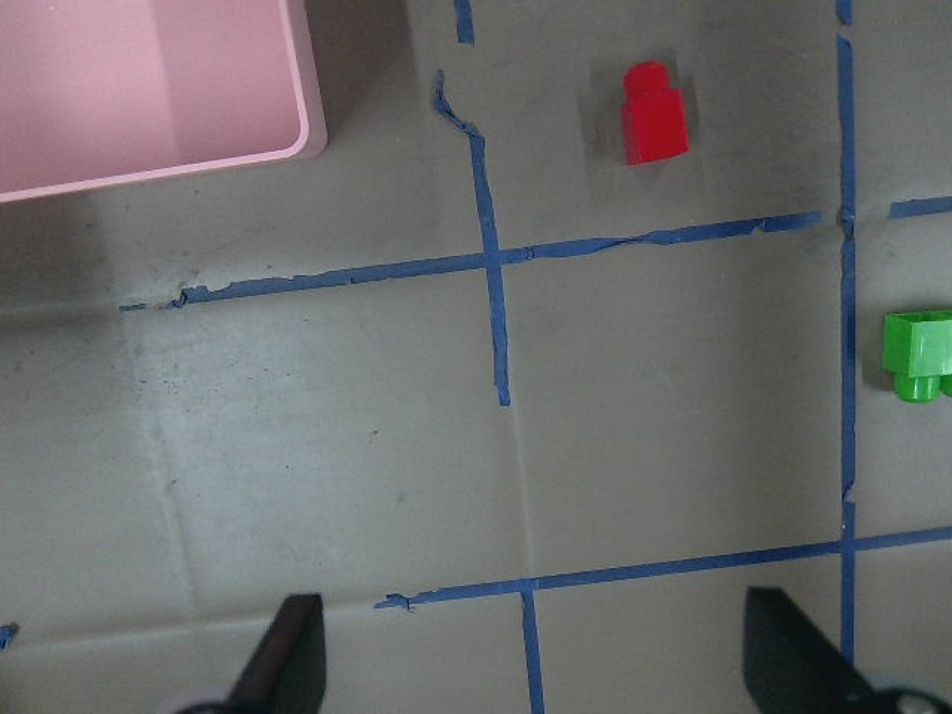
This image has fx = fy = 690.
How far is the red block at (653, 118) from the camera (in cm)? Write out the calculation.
Actual span ≈ 5.8 cm
Edges: (646, 63), (659, 157)
Span in pixels = sqrt((659 - 646)^2 + (157 - 63)^2) = 95 px
Depth = focal length * actual span / span in pixels = 690 * 5.8 / 95 = 42.1 cm
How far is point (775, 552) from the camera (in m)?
0.510
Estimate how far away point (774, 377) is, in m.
0.481
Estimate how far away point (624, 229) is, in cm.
45.8
